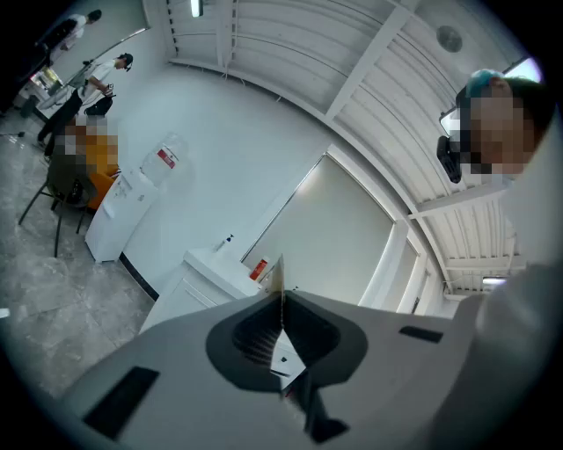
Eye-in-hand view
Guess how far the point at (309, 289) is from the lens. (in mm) 1367 millimeters.
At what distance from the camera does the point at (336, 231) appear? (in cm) The point at (336, 231) sits about 155 centimeters away.
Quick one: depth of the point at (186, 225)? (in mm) 1002 millimeters.
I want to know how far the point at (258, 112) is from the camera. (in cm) Roughly 134 centimeters.
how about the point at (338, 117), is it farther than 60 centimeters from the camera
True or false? True
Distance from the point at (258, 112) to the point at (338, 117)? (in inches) Approximately 41 inches.
